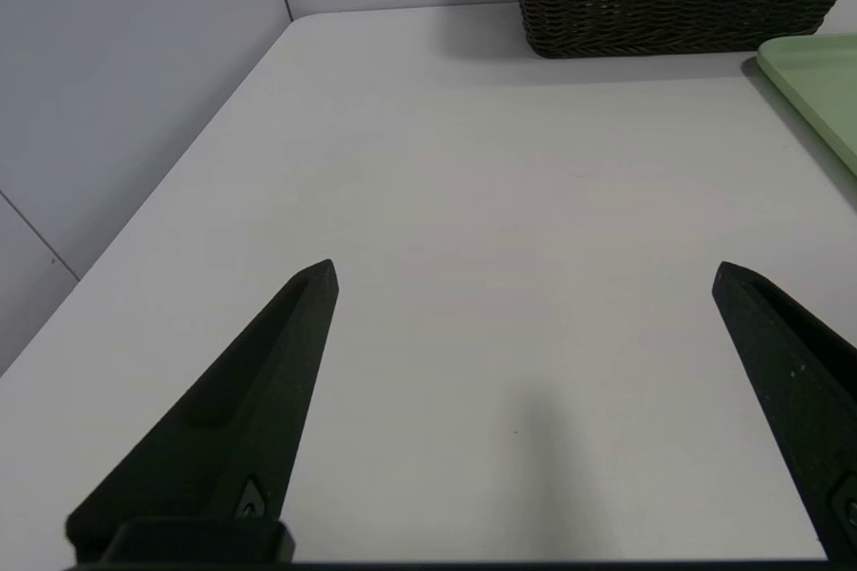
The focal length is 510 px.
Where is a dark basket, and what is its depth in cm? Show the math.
Position in the image: (575, 28)
Endpoints: (524, 28), (816, 28)
Apparent size = 816 - 524 = 292 px
Real size ≈ 23.4 cm
Distance = focal length × real size / apparent size = 510 × 23.4 / 292 = 40.9 cm
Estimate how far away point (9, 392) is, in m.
0.224
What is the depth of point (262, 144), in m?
0.367
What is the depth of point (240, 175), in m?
0.339
